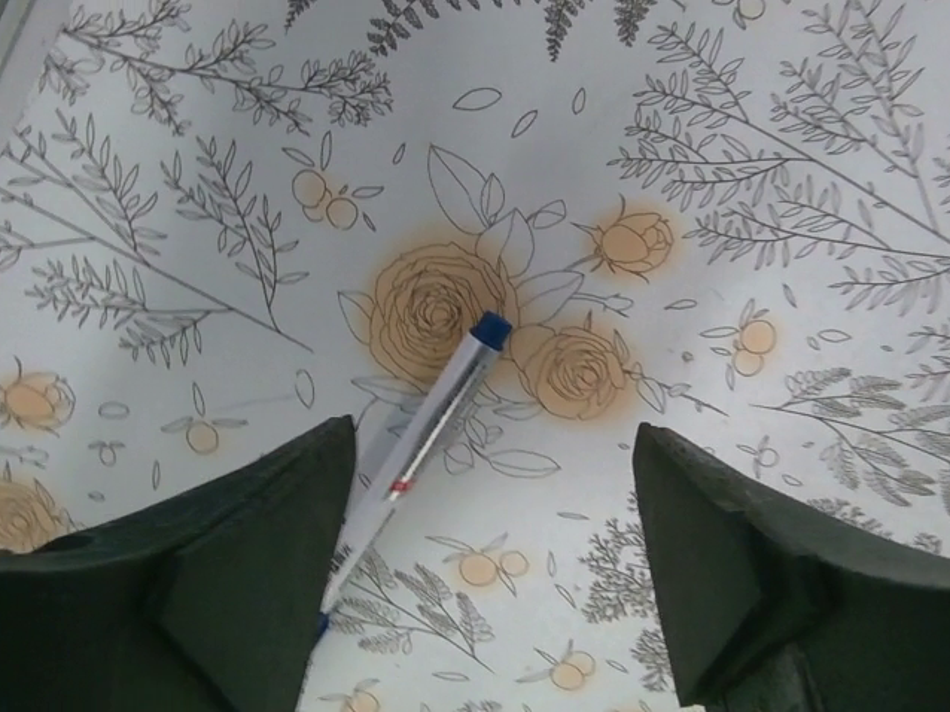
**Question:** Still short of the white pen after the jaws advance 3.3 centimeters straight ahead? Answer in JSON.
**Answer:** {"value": false}

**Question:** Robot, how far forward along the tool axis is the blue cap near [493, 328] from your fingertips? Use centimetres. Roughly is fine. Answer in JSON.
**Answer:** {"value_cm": 3}

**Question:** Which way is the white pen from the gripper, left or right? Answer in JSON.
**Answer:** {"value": "left"}

